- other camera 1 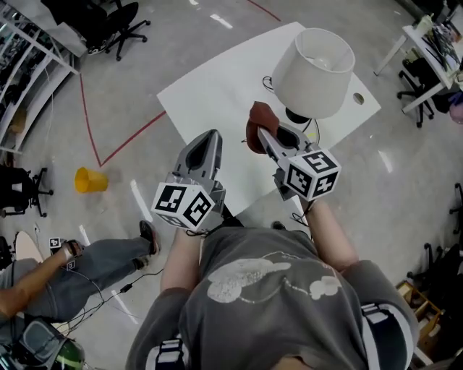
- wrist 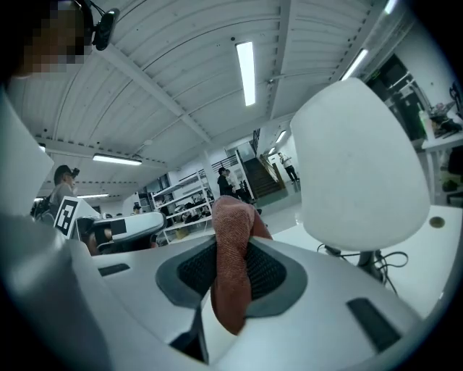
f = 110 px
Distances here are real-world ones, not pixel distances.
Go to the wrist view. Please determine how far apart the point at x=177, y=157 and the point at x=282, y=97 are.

3.84 m

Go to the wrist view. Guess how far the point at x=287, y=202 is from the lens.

3.24 m

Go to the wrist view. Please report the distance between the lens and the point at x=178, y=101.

1.64 m

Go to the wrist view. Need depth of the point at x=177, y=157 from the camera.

3.67 m

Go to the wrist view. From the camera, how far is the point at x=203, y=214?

3.31 m

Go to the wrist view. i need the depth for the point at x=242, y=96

2.08 m

